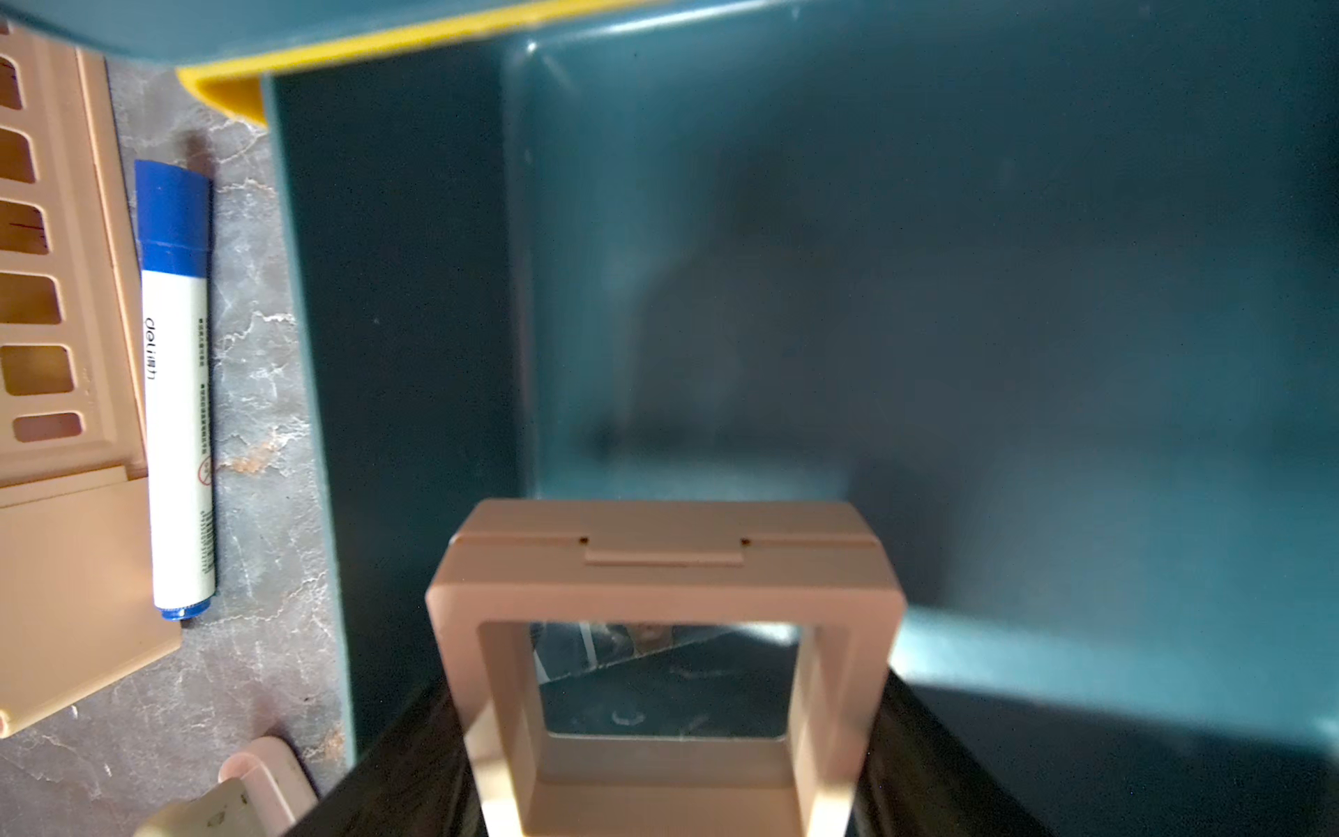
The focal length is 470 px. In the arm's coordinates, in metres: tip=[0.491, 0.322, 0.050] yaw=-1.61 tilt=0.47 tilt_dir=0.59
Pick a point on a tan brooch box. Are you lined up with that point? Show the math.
Tan brooch box: pixel (666, 572)
Where the gripper would land: (694, 606)
Error right in the picture ≈ 0.009 m (measured parallel to the ground, though from here the point appears left of the landing spot)
Error up in the picture ≈ 0.031 m
Picture right, in the arm's axes = (cos(yaw), sin(yaw)) = (cos(-1.61), sin(-1.61)) = (-0.039, -0.999)
Picture up, in the arm's axes = (-sin(yaw), cos(yaw)) = (0.999, -0.039)
Move = error right * picture right + error up * picture up = 0.009 * (-0.039, -0.999) + 0.031 * (0.999, -0.039) = (0.031, -0.010) m
New position = tip + move = (0.491, 0.322) + (0.031, -0.010) = (0.522, 0.312) m
Length of the move = sqrt(0.031^2 + (-0.010)^2) = 0.033 m
Lined up (within 0.02 m)? 0.033 >= 0.02, so no
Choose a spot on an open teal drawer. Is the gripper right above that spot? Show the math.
Open teal drawer: pixel (941, 291)
Where the gripper would land: (694, 606)
Error right in the picture ≈ 0.053 m
Error up in the picture ≈ 0.073 m
Picture right, in the arm's axes = (cos(yaw), sin(yaw)) = (cos(-1.61), sin(-1.61)) = (-0.039, -0.999)
Picture up, in the arm's axes = (-sin(yaw), cos(yaw)) = (0.999, -0.039)
Move = error right * picture right + error up * picture up = 0.053 * (-0.039, -0.999) + 0.073 * (0.999, -0.039) = (0.071, -0.056) m
New position = tip + move = (0.491, 0.322) + (0.071, -0.056) = (0.562, 0.266) m
Length of the move = sqrt(0.071^2 + (-0.056)^2) = 0.090 m
Lined up (within 0.02 m)? 0.090 >= 0.02, so no
